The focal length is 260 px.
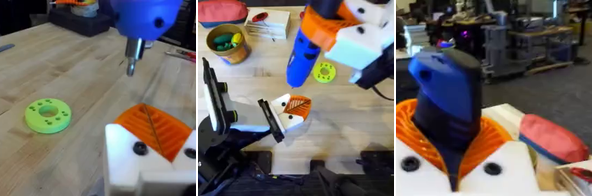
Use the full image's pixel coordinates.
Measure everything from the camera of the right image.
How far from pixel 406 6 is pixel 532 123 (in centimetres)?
541.1

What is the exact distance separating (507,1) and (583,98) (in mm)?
2353

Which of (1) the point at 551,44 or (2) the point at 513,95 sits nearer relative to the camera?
(2) the point at 513,95

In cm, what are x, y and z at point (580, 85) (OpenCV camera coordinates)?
(133.2, -19.9, 430.8)

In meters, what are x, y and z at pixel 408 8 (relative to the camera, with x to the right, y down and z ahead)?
(-1.883, -1.981, 5.401)

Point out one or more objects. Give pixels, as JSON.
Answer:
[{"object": "blue screwdriver", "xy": [446, 94]}]

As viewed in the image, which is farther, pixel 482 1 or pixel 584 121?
pixel 482 1

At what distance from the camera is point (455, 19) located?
16.571 feet

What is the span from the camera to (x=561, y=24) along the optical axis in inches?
202.97

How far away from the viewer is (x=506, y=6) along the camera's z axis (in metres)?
4.933

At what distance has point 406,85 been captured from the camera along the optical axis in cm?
203.1

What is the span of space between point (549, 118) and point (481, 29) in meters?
2.462

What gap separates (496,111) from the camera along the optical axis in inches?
43.21

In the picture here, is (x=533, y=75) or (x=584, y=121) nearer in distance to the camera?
(x=584, y=121)

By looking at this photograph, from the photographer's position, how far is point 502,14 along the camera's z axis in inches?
174.72

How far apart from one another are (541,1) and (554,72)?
179.6 cm

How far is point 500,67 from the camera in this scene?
4.663 meters

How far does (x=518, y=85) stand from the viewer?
427.6 cm
